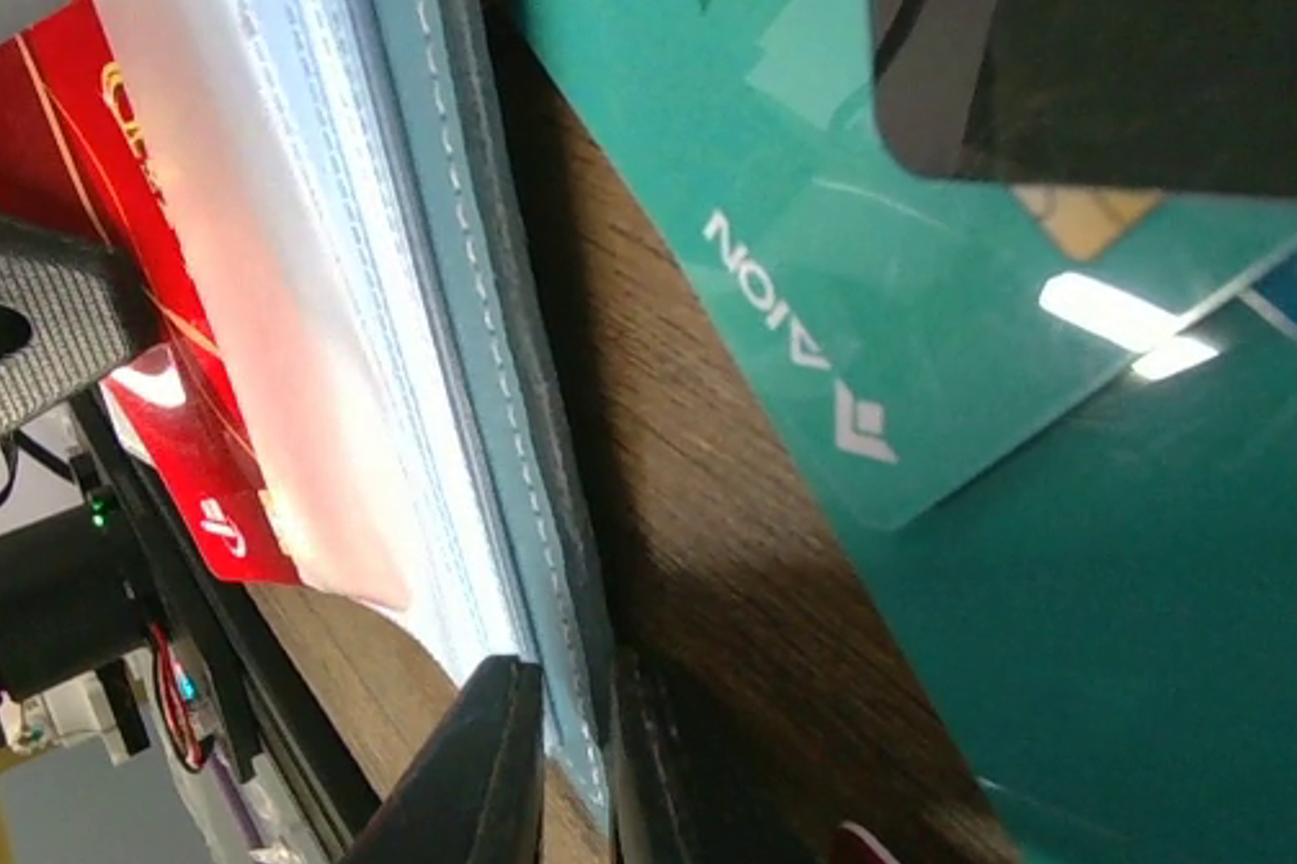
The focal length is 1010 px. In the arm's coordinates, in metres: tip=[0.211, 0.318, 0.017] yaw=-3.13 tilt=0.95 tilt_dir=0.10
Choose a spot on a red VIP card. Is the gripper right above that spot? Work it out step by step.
Red VIP card: pixel (42, 112)
Going straight down, the gripper lands at: (578, 714)
Offset right in the image ≈ -0.095 m
Offset up in the image ≈ 0.039 m
Image right, in the arm's axes = (cos(yaw), sin(yaw)) = (cos(-3.13), sin(-3.13)) = (-1.000, -0.012)
Image up, in the arm's axes = (-sin(yaw), cos(yaw)) = (0.012, -1.000)
Move = offset right · image right + offset up · image up = -0.095 · (-1.000, -0.012) + 0.039 · (0.012, -1.000) = (0.095, -0.038) m
New position = tip + move = (0.211, 0.318) + (0.095, -0.038) = (0.306, 0.280) m
Length of the move = √(0.095² + (-0.038)²) = 0.102 m
Lined up (within 0.02 m)? 0.102 ≥ 0.02, so no
